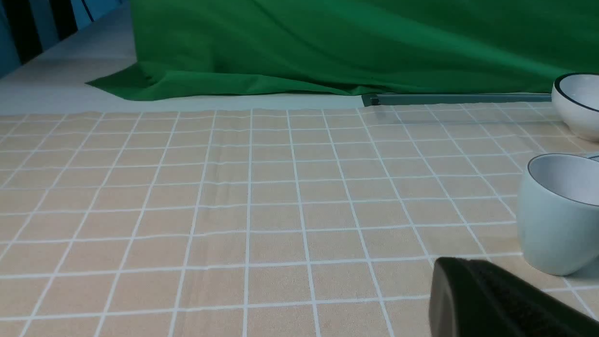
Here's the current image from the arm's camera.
The estimated depth of the spot at pixel (145, 22) from the camera is 581 millimetres.
In this image, the depth of the spot at pixel (545, 76) is roughly 635 millimetres.
Measured point to point, the spot at pixel (145, 22) and the spot at pixel (185, 8) are 57 millimetres apart.
The spot at pixel (185, 8) has a depth from the camera of 573 millimetres.
